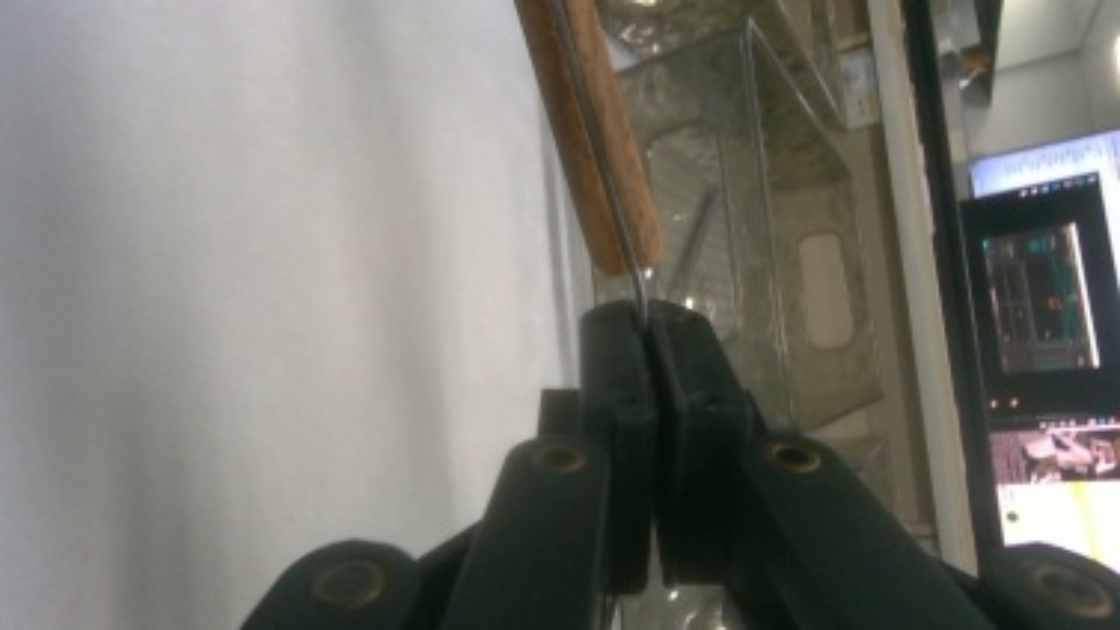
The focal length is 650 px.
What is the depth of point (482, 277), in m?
0.209
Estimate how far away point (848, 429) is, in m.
0.440
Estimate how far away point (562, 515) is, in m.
0.062
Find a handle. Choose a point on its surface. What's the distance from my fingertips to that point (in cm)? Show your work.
Where the fingertips would meet: pixel (632, 347), depth: about 11.2 cm
Handle: pixel (598, 147), depth: about 10.0 cm
Ahead = object depth - fingertip depth = 10.0 - 11.2 = -1.2 cm
Right of the fingertips: about -0.6 cm
Down from the fingertips: about -3.2 cm
Distance = sqrt(ahead^2 + right^2 + down^2) = sqrt((-1.2)^2 + (-0.6)^2 + (-3.2)^2) = 3.5 cm
